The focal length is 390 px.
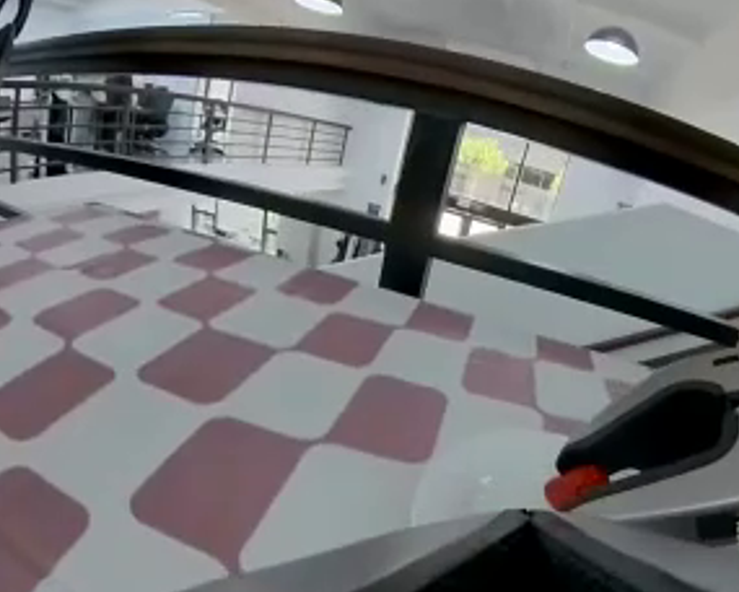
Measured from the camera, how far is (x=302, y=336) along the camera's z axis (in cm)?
34.3

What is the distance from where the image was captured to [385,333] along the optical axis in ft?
1.196

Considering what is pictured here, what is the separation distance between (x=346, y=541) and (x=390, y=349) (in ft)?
0.610

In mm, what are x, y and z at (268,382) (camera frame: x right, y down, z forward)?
(-70, 58, 277)

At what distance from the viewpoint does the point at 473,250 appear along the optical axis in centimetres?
50.2

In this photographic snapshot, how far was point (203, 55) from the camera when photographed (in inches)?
22.58

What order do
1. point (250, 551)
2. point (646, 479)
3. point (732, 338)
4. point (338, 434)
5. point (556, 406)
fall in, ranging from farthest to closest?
1. point (732, 338)
2. point (556, 406)
3. point (338, 434)
4. point (250, 551)
5. point (646, 479)

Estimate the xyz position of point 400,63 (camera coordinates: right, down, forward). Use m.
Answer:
(0.022, -0.282, 0.454)

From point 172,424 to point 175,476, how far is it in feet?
0.135

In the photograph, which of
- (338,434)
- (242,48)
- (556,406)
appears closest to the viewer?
(338,434)

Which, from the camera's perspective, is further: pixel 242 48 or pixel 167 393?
pixel 242 48

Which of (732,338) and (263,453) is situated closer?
(263,453)

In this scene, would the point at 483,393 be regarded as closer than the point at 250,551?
No

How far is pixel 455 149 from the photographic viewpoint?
0.468 m

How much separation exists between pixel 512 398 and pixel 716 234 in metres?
1.953

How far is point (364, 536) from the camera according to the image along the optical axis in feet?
0.555

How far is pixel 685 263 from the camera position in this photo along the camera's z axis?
1.469m

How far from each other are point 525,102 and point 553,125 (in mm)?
43

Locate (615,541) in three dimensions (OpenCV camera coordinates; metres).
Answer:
(0.053, 0.059, 0.068)

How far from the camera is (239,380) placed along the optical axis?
0.907 ft

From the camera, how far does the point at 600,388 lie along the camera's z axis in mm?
306

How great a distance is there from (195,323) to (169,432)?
131 mm

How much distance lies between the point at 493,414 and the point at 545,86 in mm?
370
